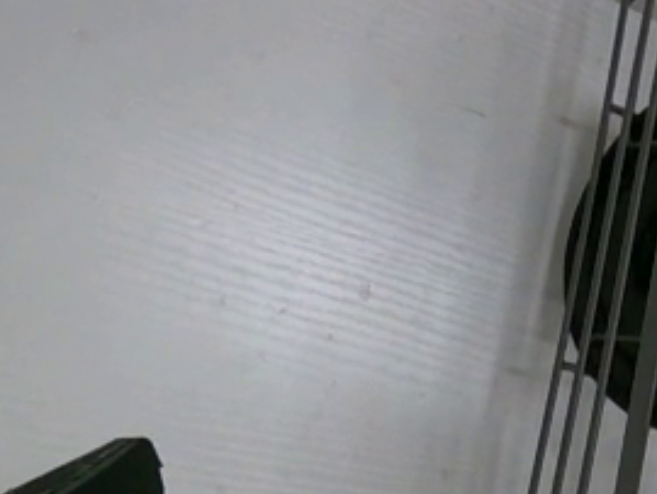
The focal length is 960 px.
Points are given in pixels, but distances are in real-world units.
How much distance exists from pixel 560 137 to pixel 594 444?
0.13 metres

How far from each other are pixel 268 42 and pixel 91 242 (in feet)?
0.32

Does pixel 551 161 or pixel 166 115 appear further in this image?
pixel 551 161

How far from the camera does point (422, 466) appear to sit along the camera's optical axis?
1.217 ft

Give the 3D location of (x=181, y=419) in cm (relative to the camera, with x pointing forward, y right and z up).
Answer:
(34.3, -5.1, -6.1)

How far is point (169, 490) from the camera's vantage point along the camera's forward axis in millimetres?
339

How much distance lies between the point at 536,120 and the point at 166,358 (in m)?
0.18

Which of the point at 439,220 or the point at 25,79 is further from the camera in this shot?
the point at 439,220

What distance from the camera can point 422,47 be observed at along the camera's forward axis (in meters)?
0.39

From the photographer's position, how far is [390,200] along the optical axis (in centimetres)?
37.7

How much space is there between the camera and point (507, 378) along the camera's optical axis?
0.39 meters

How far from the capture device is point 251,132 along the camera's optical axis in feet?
1.19

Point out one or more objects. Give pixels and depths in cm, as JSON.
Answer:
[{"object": "bare counter", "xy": [52, 52], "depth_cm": 34.2}, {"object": "dish rack", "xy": [636, 414], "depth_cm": 28.5}]

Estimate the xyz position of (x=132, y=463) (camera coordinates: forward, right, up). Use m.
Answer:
(0.144, -0.029, -0.032)

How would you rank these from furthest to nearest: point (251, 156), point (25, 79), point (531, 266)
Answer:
point (531, 266) → point (251, 156) → point (25, 79)

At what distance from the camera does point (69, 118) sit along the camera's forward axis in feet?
1.12

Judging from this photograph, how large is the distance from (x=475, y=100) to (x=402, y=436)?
5.50 inches

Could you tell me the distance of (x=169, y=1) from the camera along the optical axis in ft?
1.17
